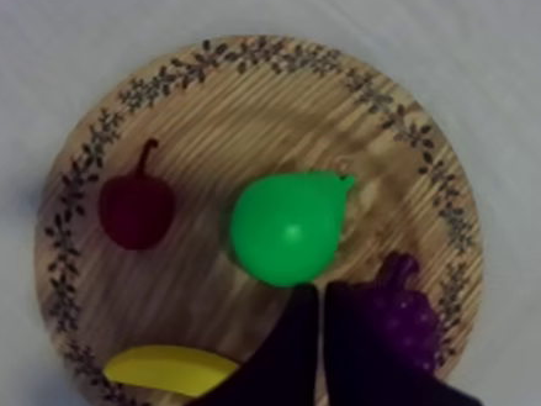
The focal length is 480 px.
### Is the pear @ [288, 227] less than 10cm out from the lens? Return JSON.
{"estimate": false}

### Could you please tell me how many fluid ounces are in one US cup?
8 US fluid ounces

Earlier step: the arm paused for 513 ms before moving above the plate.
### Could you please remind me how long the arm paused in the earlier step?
513 ms

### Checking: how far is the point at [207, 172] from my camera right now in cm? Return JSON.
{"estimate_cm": 33.3}

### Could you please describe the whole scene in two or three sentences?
A round, wood-coloured plate with a leafy pattern around its rim sits on a pale surface. On it are a green pear-shaped item, a dark red cherry-like or apple-like item with a stem, a yellow banana-shaped item and a dark purple item resembling a bunch of grapes. Two dark gripper fingers reach in from the bottom of the view.

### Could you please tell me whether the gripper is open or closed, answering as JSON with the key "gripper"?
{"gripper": "closed"}

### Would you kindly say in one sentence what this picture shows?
The picture shows several toy-like fruits on a round patterned plate, seen from above with dark gripper fingers at the bottom edge.

